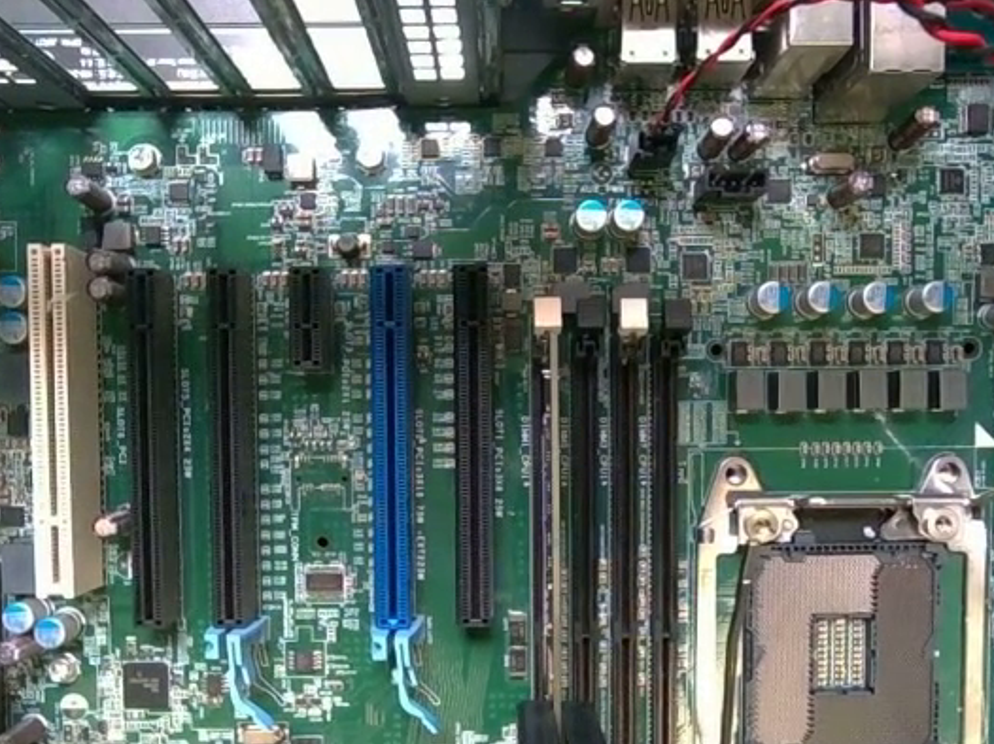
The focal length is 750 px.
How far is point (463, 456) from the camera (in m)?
0.190
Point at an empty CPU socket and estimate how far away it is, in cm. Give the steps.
Pixel: (836, 654)
Edge pixels: (749, 651), (930, 655)
Span in pixels = sqrt((930 - 749)^2 + (655 - 651)^2) = 181 px
Actual span ≈ 4.8 cm
Depth = focal length * actual span / span in pixels = 750 * 4.8 / 181 = 19.9 cm
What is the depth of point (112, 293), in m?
0.181
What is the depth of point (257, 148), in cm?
19.1
